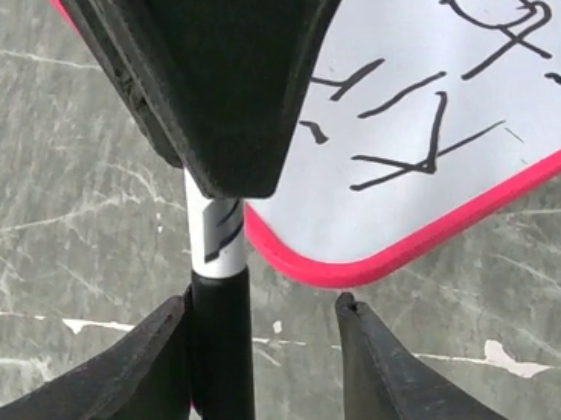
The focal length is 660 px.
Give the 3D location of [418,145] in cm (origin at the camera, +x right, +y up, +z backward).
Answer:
(4.8, 2.2, -22.6)

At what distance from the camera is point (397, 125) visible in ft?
0.765

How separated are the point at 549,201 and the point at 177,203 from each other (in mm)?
242

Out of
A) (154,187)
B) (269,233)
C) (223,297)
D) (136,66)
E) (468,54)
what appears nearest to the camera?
(136,66)

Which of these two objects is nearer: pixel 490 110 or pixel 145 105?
pixel 145 105

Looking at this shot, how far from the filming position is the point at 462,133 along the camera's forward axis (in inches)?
9.07

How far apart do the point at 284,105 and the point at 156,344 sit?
0.046 meters

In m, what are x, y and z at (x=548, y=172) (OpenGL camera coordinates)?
(0.089, 0.012, -0.217)

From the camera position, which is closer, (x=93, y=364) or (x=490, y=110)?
(x=93, y=364)

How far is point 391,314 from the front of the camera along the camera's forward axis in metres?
0.354

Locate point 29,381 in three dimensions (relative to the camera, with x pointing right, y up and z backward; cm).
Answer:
(-17.8, -12.2, -46.5)

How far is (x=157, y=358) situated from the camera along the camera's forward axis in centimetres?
10.7

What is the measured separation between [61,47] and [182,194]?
22.2 centimetres

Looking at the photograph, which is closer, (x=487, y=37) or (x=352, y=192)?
(x=352, y=192)

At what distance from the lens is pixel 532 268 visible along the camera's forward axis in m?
0.327

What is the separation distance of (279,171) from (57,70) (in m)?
0.522

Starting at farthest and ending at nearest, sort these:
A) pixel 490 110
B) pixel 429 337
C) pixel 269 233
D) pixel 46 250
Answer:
pixel 46 250
pixel 429 337
pixel 490 110
pixel 269 233

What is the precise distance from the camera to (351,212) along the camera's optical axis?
0.675 ft

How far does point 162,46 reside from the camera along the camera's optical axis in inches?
3.52

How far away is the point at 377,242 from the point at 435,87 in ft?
0.266

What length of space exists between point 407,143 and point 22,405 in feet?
0.546

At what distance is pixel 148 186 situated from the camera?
0.477m

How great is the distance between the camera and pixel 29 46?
61.3 cm
